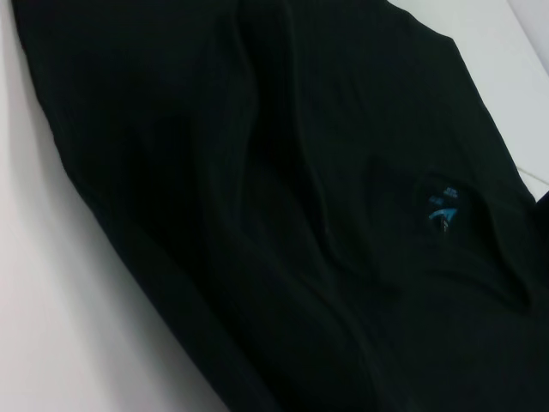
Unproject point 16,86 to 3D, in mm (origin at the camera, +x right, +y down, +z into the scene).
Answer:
(-100, -49, 210)

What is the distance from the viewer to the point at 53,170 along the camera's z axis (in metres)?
0.203

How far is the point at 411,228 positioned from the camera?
0.356 metres

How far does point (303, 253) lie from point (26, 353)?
13.4 centimetres

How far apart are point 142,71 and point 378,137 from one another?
202mm

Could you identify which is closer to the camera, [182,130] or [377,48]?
[182,130]

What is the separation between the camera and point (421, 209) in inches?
14.89

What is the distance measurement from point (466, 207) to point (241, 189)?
9.59 inches

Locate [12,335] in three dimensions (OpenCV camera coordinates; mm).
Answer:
(-81, 40, 166)

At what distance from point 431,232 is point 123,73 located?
0.776 ft

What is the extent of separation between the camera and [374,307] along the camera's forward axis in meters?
0.290

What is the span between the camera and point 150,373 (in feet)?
0.621

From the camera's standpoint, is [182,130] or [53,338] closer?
[53,338]

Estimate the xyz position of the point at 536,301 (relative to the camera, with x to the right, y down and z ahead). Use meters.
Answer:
(0.211, 0.073, 0.416)

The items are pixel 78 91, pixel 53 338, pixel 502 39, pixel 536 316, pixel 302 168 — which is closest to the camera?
pixel 53 338

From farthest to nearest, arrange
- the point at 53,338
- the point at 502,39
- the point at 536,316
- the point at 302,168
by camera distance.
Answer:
the point at 502,39
the point at 536,316
the point at 302,168
the point at 53,338

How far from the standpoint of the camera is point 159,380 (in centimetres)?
19.0

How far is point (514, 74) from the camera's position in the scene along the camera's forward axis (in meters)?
0.772

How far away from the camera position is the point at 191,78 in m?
0.266

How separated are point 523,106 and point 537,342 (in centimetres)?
44.1

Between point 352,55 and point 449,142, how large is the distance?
0.394 ft

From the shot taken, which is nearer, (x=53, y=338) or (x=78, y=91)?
(x=53, y=338)

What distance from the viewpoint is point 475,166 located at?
479mm
